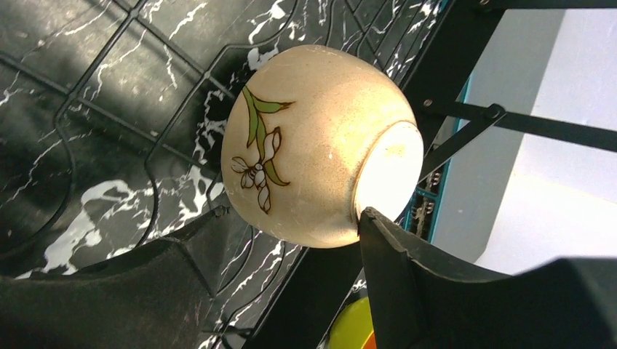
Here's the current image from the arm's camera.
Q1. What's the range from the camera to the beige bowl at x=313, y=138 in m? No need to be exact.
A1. 0.13 m

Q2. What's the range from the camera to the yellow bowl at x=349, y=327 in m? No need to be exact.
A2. 0.34 m

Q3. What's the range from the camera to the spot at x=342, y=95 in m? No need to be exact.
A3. 0.13 m

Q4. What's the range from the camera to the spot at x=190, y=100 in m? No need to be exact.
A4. 0.17 m

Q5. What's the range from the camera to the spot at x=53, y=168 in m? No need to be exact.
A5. 0.13 m

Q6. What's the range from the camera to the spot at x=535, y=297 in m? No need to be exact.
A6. 0.04 m

